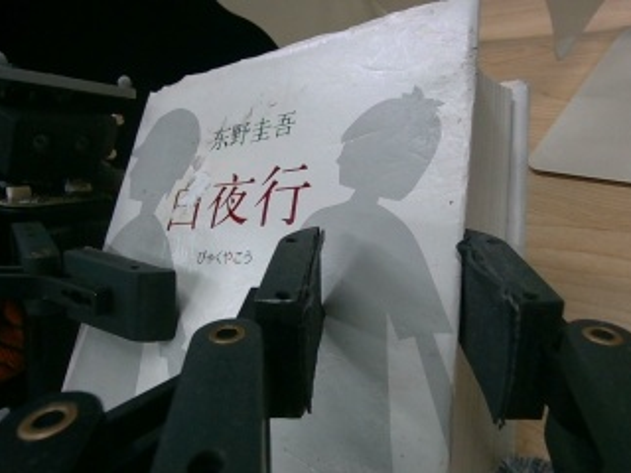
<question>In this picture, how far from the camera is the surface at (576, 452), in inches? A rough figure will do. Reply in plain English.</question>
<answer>The depth of the surface at (576, 452) is 2in.</answer>
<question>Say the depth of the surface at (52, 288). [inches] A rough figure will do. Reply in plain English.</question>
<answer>The surface at (52, 288) is at a depth of 5in.</answer>
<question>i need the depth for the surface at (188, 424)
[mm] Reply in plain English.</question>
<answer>The z-distance from the camera to the surface at (188, 424) is 49mm.</answer>
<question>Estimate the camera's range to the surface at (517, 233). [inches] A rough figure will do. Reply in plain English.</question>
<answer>Seen from the camera, the surface at (517, 233) lies at a depth of 5in.</answer>
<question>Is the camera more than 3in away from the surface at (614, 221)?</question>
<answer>Yes</answer>
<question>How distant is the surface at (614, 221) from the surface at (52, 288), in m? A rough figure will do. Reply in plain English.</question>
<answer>The actual distance between the surface at (52, 288) and the surface at (614, 221) is close to 0.21m.</answer>
